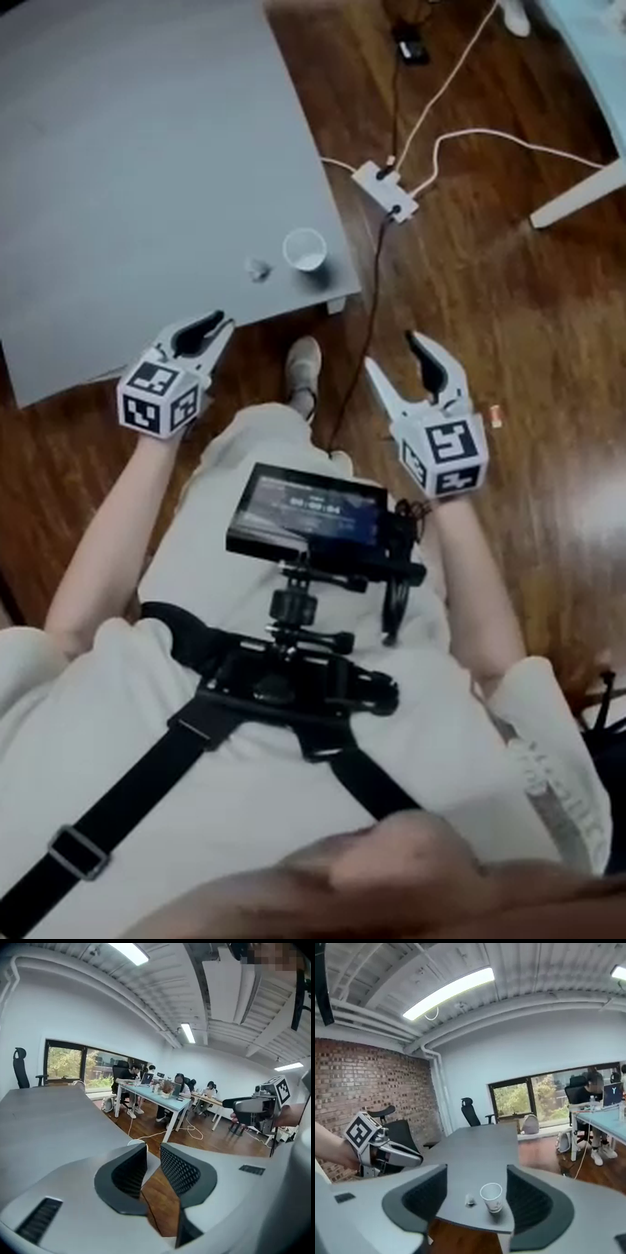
What's the difference between how far the surface at 481,1058 is and how far the surface at 464,1173 is from the camera, in metres? Roughly is fine. Leave out the unit.
1.9
What's the difference between how far the surface at 419,1021 is and how far the surface at 510,1124 is from the camera, in metres? Roughly is fine. Leave out the unit.
0.8
depth of the surface at 518,1066
(Unit: metres) Roughly is fine. Leave out the unit.
2.2
Work out how far the surface at 417,1060 is from the camera's viewpoint. (Unit: metres) Roughly is fine. Leave out the unit.
2.5
Guess how far the surface at 513,1050 is from the lens. (Unit: metres) Roughly is fine. Leave out the unit.
2.2
Please estimate how far the surface at 464,1173 lies from the surface at 417,1060. (Unit: metres) Roughly is fine. Leave out the unit.
2.6
In the actual world, the surface at 518,1066 is how far from the surface at 419,1021, in metres? Roughly is fine. Leave out the unit.
2.2
